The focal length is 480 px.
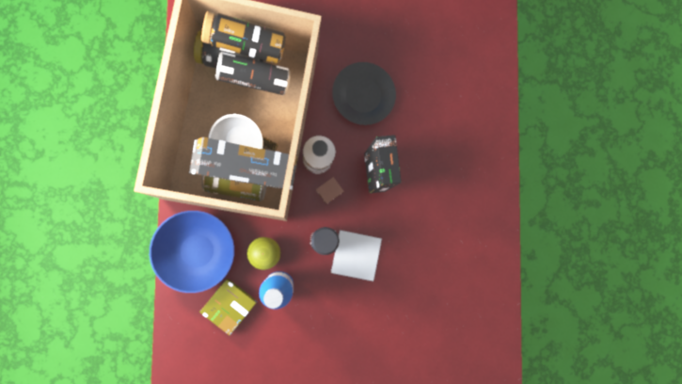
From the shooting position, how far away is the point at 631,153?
186.6 centimetres

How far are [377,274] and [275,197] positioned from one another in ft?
0.91

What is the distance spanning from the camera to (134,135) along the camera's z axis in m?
1.71

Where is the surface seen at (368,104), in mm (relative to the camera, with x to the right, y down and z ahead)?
(61, -192, 1057)

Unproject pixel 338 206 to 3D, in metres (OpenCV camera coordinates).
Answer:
(-0.006, 0.032, 1.033)

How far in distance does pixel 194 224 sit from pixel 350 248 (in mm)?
328

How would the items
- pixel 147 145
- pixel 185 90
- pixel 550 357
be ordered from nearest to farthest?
1. pixel 147 145
2. pixel 185 90
3. pixel 550 357

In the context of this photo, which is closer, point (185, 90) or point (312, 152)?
point (312, 152)

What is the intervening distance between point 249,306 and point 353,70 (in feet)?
1.81

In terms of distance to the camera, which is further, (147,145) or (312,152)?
(312,152)

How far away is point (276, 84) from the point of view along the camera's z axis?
923 mm

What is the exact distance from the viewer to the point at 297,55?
41.57 inches

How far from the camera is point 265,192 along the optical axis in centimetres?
102.0

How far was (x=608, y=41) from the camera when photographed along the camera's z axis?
190.5 centimetres

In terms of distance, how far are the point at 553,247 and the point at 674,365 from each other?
0.67 meters

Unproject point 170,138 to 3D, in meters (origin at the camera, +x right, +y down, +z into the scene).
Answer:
(-0.335, -0.104, 0.953)

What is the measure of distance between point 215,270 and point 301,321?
207 millimetres

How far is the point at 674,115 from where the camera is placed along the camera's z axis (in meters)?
1.90

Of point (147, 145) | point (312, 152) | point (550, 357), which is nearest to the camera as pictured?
point (147, 145)

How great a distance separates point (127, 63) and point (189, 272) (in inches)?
42.11

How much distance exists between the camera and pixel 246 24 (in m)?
0.89

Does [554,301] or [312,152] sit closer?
[312,152]

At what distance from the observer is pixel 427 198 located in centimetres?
105.2
